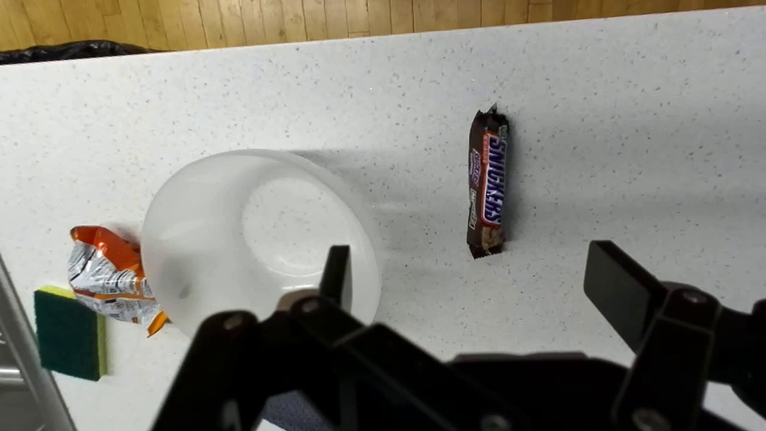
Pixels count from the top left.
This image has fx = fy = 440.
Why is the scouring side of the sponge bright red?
The scouring side of the sponge is not red; it is dark green.

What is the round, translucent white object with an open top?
It is a plastic bowl.

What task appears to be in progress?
The gripper appears to be positioned to handle items on the counter, possibly to pick up the Snickers bar and place it in the bowl.

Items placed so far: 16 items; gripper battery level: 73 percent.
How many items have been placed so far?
16 items

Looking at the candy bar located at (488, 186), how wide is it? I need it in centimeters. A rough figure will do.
~3 centimeters.

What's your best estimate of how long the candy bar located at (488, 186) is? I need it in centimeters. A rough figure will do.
~13 centimeters.

